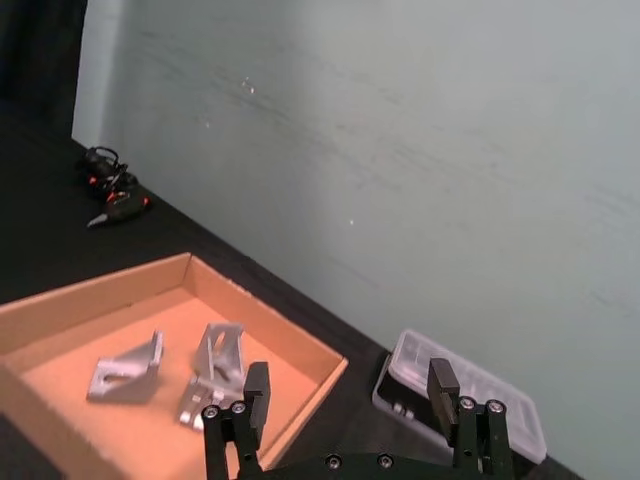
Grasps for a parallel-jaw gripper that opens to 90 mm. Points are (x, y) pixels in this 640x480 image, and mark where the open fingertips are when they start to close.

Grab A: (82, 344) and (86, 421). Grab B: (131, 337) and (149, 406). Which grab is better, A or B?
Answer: B

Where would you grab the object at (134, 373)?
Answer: [[128, 340], [148, 402]]

